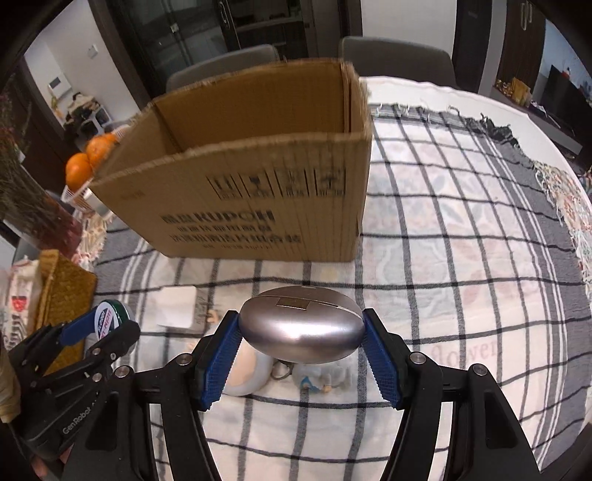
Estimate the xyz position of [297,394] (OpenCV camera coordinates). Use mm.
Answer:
(-2, 125, 177)

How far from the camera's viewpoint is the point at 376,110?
0.353 metres

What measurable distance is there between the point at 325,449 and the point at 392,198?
28.1 centimetres

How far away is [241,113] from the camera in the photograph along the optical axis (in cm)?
21.8

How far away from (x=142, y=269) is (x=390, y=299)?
312mm

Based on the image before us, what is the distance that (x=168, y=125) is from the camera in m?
0.223

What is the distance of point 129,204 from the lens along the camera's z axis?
0.150 m

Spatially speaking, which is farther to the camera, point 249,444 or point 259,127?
point 259,127

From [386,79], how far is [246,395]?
27.31 inches

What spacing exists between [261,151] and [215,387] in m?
0.106

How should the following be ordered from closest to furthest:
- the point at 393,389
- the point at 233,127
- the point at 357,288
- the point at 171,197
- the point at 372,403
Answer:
the point at 393,389, the point at 171,197, the point at 372,403, the point at 357,288, the point at 233,127

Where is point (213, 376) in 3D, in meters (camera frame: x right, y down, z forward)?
(-0.031, 0.044, 0.070)

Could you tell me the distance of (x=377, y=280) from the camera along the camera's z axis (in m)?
0.215

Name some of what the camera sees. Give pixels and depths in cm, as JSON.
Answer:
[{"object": "silver egg-shaped case", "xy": [302, 329], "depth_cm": 9.1}, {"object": "white charger", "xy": [178, 305], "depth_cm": 20.4}]

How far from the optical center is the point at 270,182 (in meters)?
0.124

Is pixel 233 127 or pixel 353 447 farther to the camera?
pixel 233 127

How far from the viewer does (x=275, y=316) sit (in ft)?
0.308

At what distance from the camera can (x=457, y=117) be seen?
334 millimetres
